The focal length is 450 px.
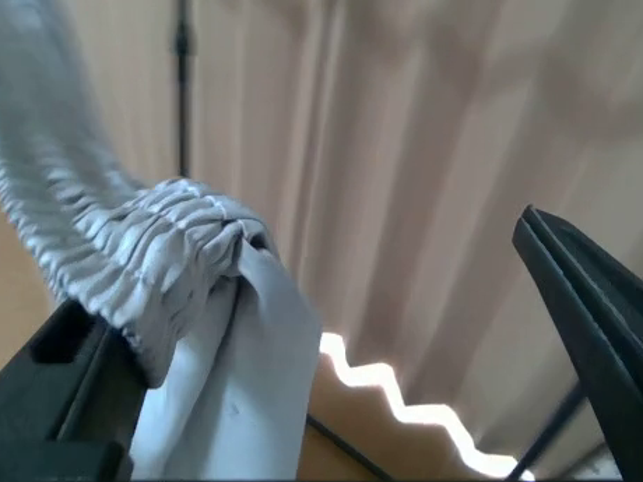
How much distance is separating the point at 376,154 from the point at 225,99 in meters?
0.400

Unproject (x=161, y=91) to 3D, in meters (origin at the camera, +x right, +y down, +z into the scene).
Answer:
(-0.424, -0.396, 1.209)

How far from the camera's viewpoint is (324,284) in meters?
1.179

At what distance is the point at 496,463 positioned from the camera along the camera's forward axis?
1085 mm

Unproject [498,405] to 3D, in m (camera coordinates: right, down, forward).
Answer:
(0.395, 0.369, 1.014)

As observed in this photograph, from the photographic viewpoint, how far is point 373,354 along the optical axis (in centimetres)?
119.4

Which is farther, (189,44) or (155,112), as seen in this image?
(155,112)

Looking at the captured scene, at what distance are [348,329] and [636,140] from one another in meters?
0.744

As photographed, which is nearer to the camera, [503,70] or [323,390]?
[503,70]

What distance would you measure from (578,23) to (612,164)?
0.687ft

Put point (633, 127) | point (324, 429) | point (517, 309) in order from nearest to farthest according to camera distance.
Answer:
point (633, 127) → point (517, 309) → point (324, 429)

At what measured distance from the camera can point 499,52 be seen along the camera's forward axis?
685 mm

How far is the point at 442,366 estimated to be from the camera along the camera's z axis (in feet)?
3.523

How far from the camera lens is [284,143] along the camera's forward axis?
3.254 ft

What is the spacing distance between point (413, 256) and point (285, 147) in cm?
36.1

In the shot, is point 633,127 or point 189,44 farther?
point 189,44

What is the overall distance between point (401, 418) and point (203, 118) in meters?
0.902

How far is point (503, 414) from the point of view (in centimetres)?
101.8

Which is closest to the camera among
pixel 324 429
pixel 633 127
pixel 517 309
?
pixel 633 127

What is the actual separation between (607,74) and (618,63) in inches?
0.73

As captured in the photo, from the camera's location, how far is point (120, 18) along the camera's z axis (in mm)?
1163

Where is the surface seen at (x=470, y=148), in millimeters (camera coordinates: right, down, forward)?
(255, -157, 780)

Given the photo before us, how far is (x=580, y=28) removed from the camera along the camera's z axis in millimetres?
624
